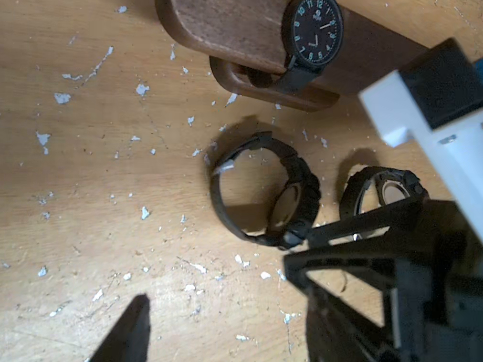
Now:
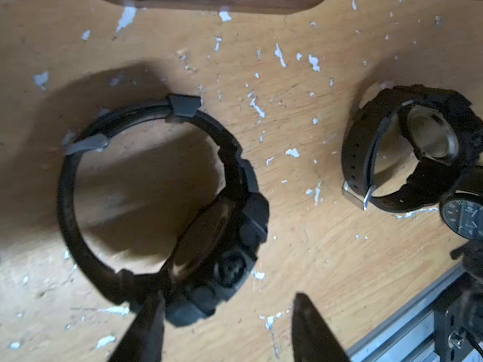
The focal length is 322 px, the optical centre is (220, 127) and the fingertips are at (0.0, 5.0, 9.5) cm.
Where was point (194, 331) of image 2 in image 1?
[239, 303]
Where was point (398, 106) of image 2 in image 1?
[375, 174]
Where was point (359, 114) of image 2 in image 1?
[350, 179]
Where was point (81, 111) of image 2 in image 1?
[204, 141]
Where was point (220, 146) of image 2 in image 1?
[285, 158]
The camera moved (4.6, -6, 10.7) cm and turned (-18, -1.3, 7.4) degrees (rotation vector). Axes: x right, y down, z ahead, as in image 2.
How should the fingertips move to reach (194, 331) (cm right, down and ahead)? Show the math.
In image 1: (239, 303)
Lens distortion: small
Without the rotation = (239, 303) rotated by (18, 1.3, -7.4) degrees = (258, 184)
Parallax in y = 184 - 331 = -147 px
Pixels from centre = 184 - 127 = 57 px
Depth = (focal length · move down - pixels from centre · move ahead) / parallax = (322 · (-6) - 57 · 10.7) / (-147) = (-1932 - 609.9) / (-147) = -2541.9 / (-147) = 17.3 cm
Right of the camera ≈ -1.4 cm
Down from the camera ≈ 10.3 cm
Offset = (right, down, depth) - fingertips = (-1.4, 10.3, 17.3) - (0.0, 5.0, 9.5) = (-1.4, 5.3, 7.8) cm
Between the fingers? no
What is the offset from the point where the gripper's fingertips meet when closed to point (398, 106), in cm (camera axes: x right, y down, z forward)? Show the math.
In image 1: (375, 174)
Lens distortion: small, but non-square pixels can throw off triangulation
Depth ≈ 18.2 cm
Right of the camera = (x - centre x) · depth / focal length = (398 - 220) · 18.2 / 322 = 10.1 cm
Down from the camera = (y - centre y) · depth / focal length = (106 - 127) · 18.2 / 322 = -1.2 cm
Offset = (right, down, depth) - fingertips = (10.1, -1.2, 18.2) - (0.0, 5.0, 9.5) = (10.1, -6.2, 8.7) cm
Between the fingers? no
